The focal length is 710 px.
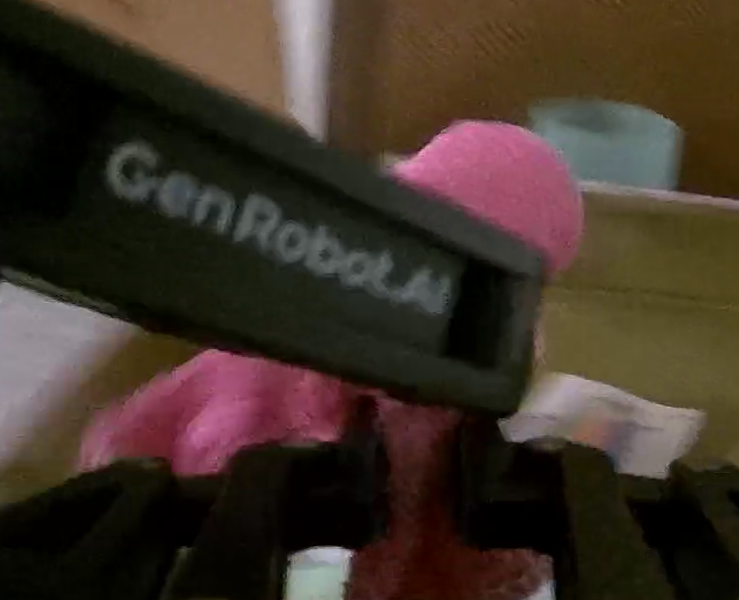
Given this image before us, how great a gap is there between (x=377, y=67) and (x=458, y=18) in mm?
56

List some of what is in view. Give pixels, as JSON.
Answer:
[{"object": "paper label", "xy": [608, 424]}, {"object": "pink roll", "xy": [511, 194]}]

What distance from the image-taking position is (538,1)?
1.196 ft

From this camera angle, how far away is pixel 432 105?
0.405 m

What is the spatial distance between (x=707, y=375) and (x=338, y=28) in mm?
278

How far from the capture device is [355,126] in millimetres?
424

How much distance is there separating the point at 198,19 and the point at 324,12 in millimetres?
79

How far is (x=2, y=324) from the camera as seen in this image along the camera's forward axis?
35.1cm

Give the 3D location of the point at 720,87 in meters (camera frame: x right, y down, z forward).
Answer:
(0.208, -0.124, 0.377)

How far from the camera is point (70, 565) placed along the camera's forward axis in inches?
2.53

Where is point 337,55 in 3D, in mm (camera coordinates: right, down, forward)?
(-20, -143, 405)

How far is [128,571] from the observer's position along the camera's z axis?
67mm

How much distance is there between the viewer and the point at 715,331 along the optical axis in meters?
0.343

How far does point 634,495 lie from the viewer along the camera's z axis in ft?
0.273

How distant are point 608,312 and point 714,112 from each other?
0.147 meters
